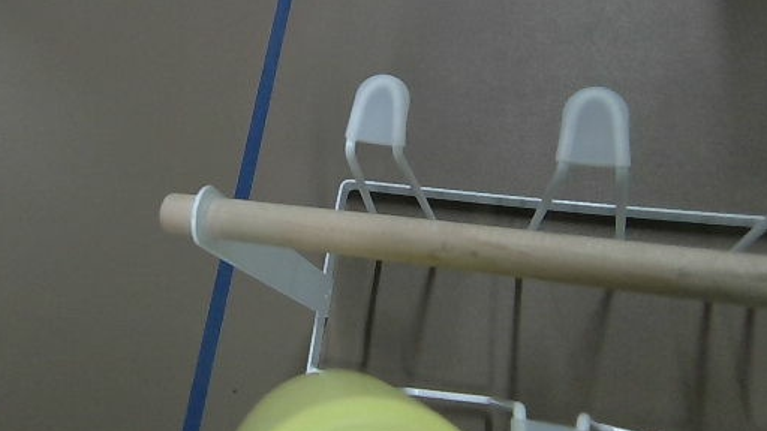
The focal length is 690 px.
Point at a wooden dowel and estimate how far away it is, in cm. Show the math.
Pixel: (490, 249)
Opposite edges: (486, 273), (491, 226)
Size in the image = √((491 - 486)² + (273 - 226)²) = 47 px
Real size ≈ 1.3 cm
Distance from the camera = focal length · real size / size in the image = 690 · 1.3 / 47 = 19.1 cm
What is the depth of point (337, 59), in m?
0.432
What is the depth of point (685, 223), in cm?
33.7
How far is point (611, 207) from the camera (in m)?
0.349
